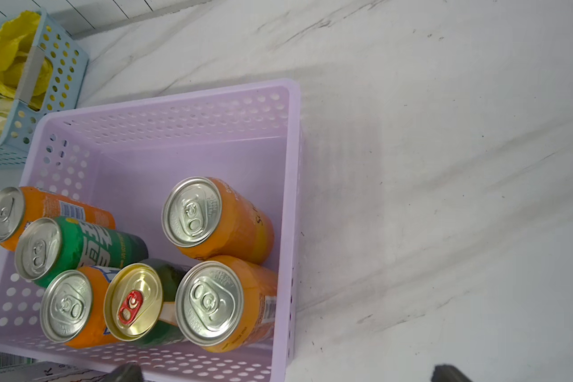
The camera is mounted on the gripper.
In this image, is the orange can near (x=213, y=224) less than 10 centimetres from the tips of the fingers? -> No
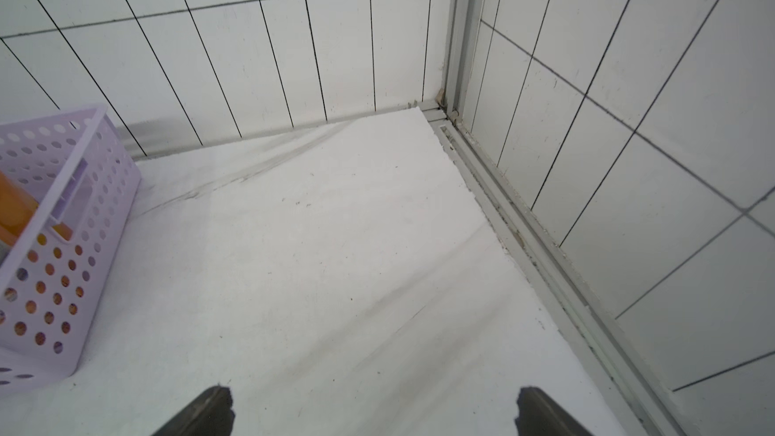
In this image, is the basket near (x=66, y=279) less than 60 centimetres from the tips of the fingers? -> Yes
